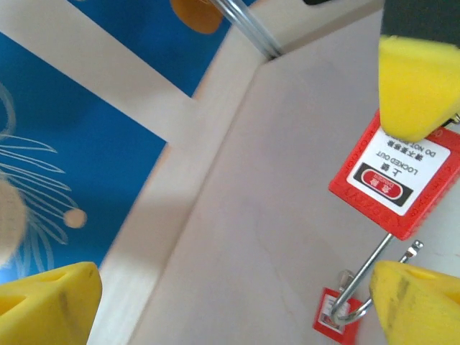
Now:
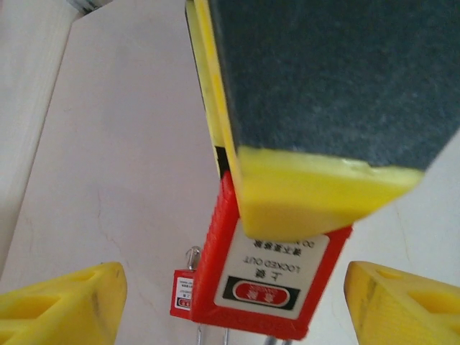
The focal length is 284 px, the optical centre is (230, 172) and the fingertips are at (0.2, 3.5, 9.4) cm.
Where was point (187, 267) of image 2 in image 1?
[338, 287]
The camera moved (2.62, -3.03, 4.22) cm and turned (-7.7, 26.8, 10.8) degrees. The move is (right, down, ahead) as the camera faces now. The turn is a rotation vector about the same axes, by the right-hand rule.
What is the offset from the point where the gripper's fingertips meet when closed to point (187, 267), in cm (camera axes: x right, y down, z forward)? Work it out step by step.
Match in image 1: (338, 287)
Lens distortion: small
Corrected for the turn = (338, 287) rotated by (7.7, -26.8, -10.8) degrees = (213, 230)
Disparity in y = 230 − 267 = -37 px
Pixels from centre = 230 − 172 = 58 px
Depth = (focal length × move down − pixels from centre × move ahead) / disparity = (284 × (-3.03) − 58 × 4.22) / (-37) = (-860.52 − 244.76) / (-37) = -1105.28 / (-37) = 29.9 cm
Right of the camera = (x − centre x) × depth / focal length = (187 − 230) × 29.9 / 284 = -4.5 cm
Down from the camera = (y − centre y) × depth / focal length = (267 − 172) × 29.9 / 284 = 10.0 cm
Offset = (right, down, depth) − fingertips = (-4.5, 10.0, 29.9) − (0.2, 3.5, 9.4) = (-4.7, 6.5, 20.5) cm
Between the fingers? no
